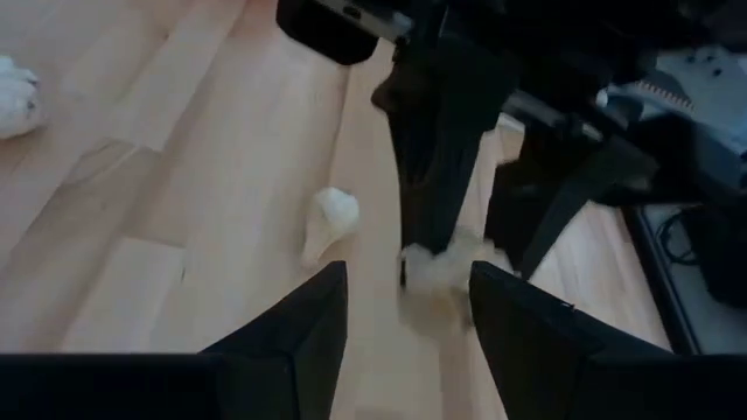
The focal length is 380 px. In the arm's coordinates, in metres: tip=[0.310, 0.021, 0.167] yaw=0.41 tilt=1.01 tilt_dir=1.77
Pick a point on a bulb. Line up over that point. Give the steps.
Bulb: at (333, 217)
Going straight down, the gripper lands at: (304, 390)
Gap right in the image: about 0.002 m
Gap up in the image: about 0.115 m
Image right, in the arm's axes = (cos(yaw), sin(yaw)) = (cos(0.41), sin(0.41)) = (0.917, 0.399)
Image up, in the arm's axes = (-sin(yaw), cos(yaw)) = (-0.399, 0.917)
Move = gap right * image right + gap up * image up = 0.002 * (0.917, 0.399) + 0.115 * (-0.399, 0.917) = (-0.044, 0.106) m
Goal = tip + move = (0.310, 0.021) + (-0.044, 0.106) = (0.266, 0.127) m
Length of the move = sqrt((-0.044)^2 + 0.106^2) = 0.115 m
Already lined up (within 0.02 m)? 0.115 >= 0.02, so no
